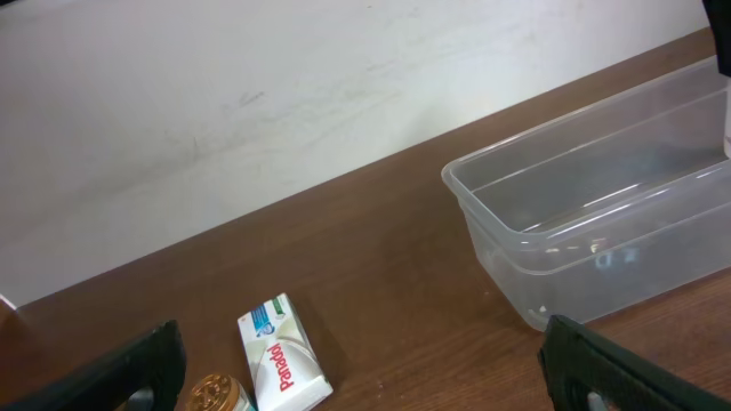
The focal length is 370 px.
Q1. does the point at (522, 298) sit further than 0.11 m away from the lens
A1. Yes

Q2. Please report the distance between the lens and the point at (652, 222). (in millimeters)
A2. 220 mm, roughly.

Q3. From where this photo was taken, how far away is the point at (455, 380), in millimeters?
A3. Around 261 mm.

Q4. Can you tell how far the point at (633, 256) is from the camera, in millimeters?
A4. The point at (633, 256) sits about 234 mm away.

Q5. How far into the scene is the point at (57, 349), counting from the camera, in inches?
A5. Its depth is about 18.7 in.

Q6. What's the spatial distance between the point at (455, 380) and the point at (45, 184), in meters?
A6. ~0.656 m

